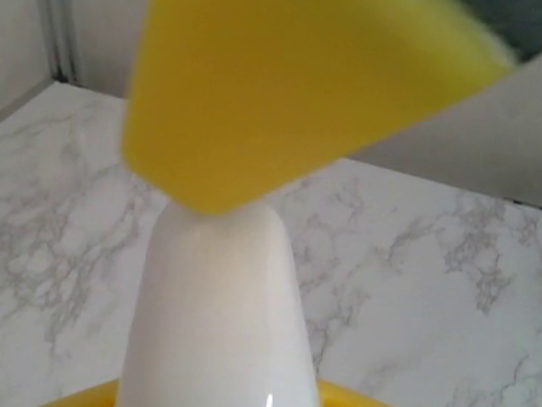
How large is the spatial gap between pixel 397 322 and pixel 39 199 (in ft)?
1.28

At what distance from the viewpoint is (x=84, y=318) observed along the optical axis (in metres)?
0.48

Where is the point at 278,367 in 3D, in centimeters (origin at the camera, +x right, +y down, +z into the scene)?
(0.1, 1.8, 6.1)

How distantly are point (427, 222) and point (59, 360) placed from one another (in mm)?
399

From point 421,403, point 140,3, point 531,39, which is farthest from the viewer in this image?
point 140,3

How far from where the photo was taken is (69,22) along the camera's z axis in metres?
0.80

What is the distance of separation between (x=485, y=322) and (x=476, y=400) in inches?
3.36

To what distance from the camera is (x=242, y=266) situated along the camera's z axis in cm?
7.4

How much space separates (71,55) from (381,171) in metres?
0.48

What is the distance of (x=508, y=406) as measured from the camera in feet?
1.50

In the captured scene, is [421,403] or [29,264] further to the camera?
[29,264]

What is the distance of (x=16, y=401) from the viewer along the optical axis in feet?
1.34

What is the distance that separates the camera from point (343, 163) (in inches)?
27.23

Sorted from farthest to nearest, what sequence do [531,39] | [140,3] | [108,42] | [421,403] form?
[108,42], [140,3], [421,403], [531,39]

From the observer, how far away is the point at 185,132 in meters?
0.06

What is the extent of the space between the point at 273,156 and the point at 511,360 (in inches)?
19.52

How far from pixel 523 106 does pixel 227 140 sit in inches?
26.70

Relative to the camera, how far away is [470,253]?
59.1 centimetres

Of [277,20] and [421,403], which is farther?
[421,403]

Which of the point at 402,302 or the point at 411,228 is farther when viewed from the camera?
the point at 411,228

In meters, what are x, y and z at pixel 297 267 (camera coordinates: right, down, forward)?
(0.025, 0.063, 0.551)

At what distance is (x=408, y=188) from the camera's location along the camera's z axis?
0.67 meters

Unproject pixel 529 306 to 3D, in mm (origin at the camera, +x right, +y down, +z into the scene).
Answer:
(239, 96, 542)
